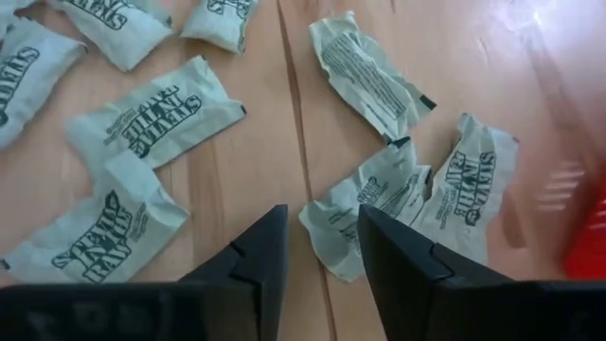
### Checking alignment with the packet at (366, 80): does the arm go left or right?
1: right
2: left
1

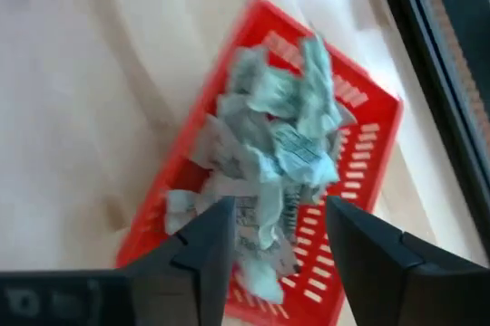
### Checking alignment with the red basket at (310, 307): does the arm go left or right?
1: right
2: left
1

